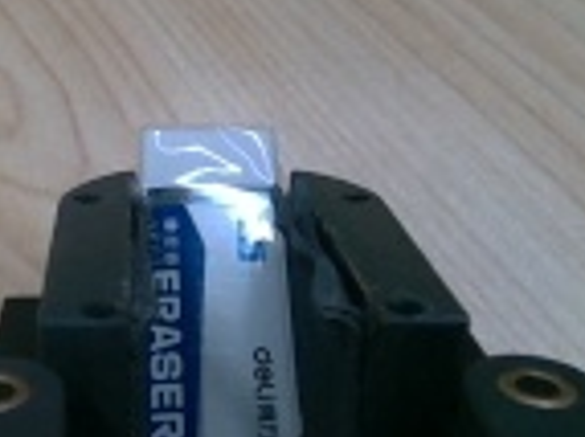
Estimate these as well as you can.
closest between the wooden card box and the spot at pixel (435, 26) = No wooden card box in this image
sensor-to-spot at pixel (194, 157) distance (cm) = 9.2
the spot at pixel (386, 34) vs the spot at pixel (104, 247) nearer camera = spot at pixel (104, 247)
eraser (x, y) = (214, 308)
